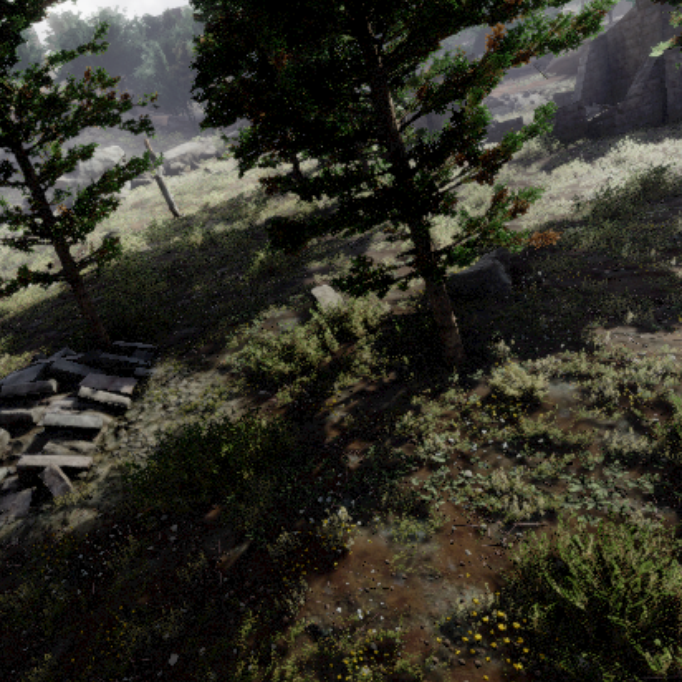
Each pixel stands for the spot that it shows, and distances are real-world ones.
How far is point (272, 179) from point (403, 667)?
23.5ft

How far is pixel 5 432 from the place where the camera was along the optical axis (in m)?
9.95

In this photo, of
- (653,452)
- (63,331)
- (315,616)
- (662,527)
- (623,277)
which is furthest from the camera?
(63,331)

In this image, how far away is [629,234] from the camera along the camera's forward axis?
13.2 m

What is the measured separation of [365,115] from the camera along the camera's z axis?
14.7 meters

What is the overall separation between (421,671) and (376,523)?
194cm

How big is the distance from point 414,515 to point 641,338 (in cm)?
514

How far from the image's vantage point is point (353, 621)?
546 cm

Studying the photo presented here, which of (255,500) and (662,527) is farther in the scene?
(255,500)

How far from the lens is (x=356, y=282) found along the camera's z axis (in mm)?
8701

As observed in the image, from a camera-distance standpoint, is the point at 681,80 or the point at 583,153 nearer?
the point at 583,153

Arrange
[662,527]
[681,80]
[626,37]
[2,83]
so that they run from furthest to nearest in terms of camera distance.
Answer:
[626,37] > [681,80] > [2,83] > [662,527]

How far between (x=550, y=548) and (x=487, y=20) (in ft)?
21.3

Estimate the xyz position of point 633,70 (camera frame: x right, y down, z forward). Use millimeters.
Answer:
(16173, -15140, 32178)

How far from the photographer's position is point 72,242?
12.1 metres

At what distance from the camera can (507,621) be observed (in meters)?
5.23

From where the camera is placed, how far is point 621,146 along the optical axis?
21297 mm

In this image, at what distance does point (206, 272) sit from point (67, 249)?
6.16 m

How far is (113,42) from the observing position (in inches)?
2664

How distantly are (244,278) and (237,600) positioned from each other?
1160cm

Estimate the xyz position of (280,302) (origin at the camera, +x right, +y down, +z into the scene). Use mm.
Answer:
(-1615, -995, 13664)

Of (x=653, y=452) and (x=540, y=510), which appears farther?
(x=653, y=452)

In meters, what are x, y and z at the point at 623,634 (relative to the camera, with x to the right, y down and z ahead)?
(2.38, 2.51, 4.71)
